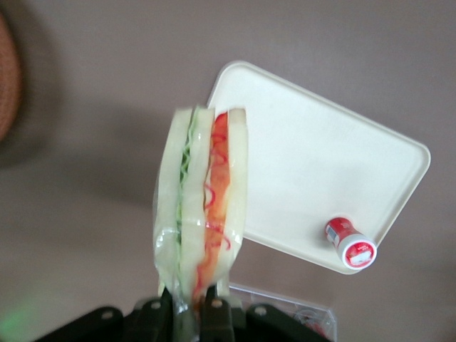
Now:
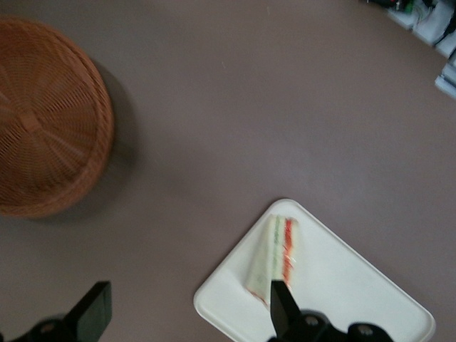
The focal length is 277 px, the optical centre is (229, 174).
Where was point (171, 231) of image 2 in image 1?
[128, 138]
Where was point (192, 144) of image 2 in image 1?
[113, 35]
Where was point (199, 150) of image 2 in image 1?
[124, 40]
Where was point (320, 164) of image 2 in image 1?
[259, 12]
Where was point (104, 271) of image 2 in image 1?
[80, 199]
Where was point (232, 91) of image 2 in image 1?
out of view
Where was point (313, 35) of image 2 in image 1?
out of view
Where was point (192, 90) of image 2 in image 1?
out of view
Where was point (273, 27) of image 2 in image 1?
out of view
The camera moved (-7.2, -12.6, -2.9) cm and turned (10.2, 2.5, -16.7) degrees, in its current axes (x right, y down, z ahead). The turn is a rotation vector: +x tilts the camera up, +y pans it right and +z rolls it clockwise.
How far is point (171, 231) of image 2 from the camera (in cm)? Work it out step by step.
Same point in image 1: (128, 138)
Lens distortion: small
Corrected for the turn = (128, 138) rotated by (-10.2, -2.5, 16.7) degrees = (124, 157)
Parallax in y = 157 - 231 = -74 px
Pixels from centre = 157 - 174 = -17 px
Depth = (focal length · move down - pixels from centre · move ahead) / parallax = (277 · (-12.6) - (-17) · (-2.9)) / (-74) = (-3490.2 - 49.3) / (-74) = -3539.5 / (-74) = 47.8 cm
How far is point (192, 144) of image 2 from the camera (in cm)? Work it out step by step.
Same point in image 1: (113, 35)
Lens distortion: small
Corrected for the turn = (113, 35) rotated by (-10.2, -2.5, 16.7) degrees = (144, 63)
Parallax in y = 63 - 144 = -81 px
Pixels from centre = 63 - 174 = -111 px
Depth = (focal length · move down - pixels from centre · move ahead) / parallax = (277 · (-12.6) - (-111) · (-2.9)) / (-81) = (-3490.2 - 321.9) / (-81) = -3812.1 / (-81) = 47.1 cm
